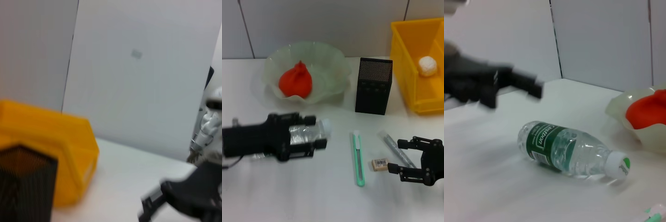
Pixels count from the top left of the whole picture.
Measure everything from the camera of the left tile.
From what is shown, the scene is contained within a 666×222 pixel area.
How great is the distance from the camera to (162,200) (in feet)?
1.31

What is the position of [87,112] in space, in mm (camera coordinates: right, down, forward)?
(-73, 5, 864)

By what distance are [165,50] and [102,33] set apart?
0.605 ft

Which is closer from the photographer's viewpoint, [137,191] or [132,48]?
[137,191]

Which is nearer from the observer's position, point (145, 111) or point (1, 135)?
point (1, 135)

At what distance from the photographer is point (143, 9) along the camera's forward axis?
30.87 inches

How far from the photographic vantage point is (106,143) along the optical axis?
2.648 ft

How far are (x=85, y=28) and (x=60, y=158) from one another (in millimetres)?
500

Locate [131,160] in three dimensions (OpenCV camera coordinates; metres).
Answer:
(0.052, 0.126, 0.716)

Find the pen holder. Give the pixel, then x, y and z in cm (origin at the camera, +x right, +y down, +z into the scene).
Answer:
(15,185), at (-10.6, 8.3, 31.3)

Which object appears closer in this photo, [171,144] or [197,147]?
[171,144]

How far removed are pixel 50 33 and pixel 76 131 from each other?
29.2 cm

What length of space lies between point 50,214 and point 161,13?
0.61 meters

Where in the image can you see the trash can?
(33, 134)

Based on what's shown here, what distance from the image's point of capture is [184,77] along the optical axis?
31.38 inches

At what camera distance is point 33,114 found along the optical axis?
559 millimetres

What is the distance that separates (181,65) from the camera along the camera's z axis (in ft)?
2.60

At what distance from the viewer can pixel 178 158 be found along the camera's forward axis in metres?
0.83

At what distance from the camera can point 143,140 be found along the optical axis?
0.85 m
